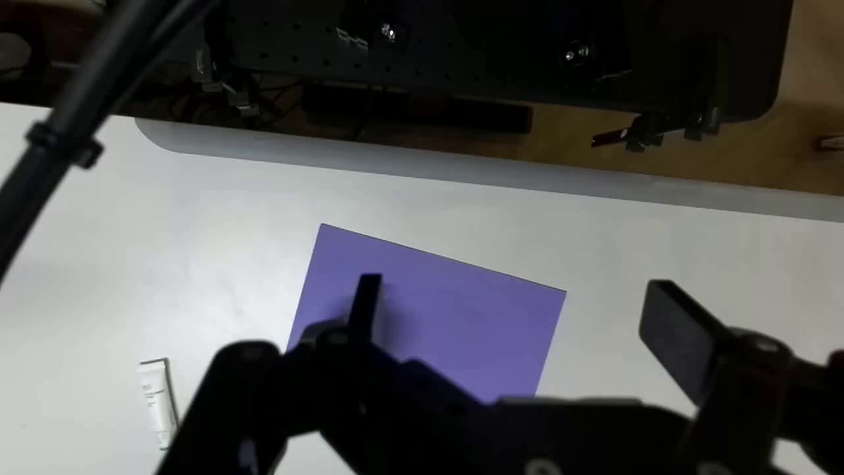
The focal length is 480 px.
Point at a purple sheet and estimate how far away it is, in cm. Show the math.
Location: (467, 317)
Edge pixels: (304, 285), (547, 352)
Size in pixels = √((547 - 304)² + (352 - 285)²) = 252 px
Physical size ≈ 32.6 cm
Distance from the camera = focal length · physical size / size in pixels = 480 · 32.6 / 252 = 62.1 cm
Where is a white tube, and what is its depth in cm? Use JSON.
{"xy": [150, 368], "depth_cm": 59.4}
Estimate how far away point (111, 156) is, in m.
0.565
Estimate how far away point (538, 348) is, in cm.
63.6
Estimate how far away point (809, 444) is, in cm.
11.6
